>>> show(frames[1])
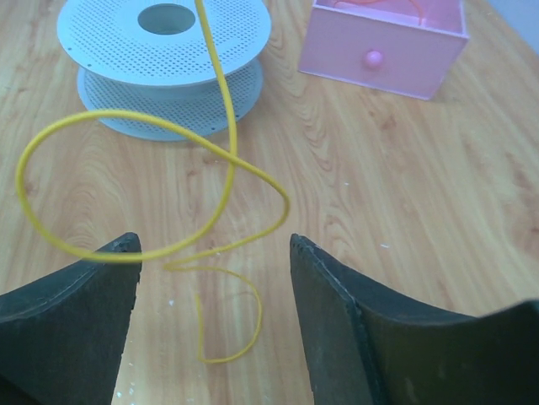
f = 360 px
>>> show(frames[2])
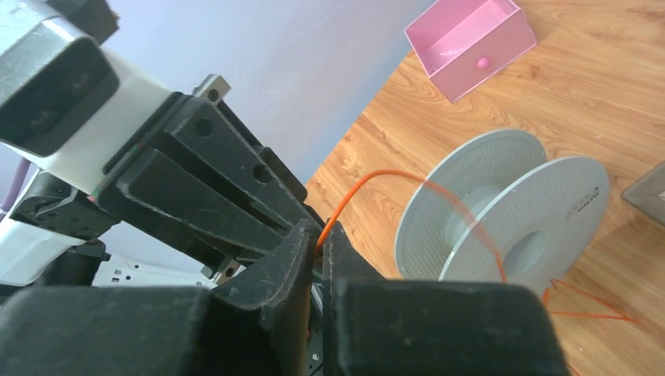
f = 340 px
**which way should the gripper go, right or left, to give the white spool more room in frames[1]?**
right

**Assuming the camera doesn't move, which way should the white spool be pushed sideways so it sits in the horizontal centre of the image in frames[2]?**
left

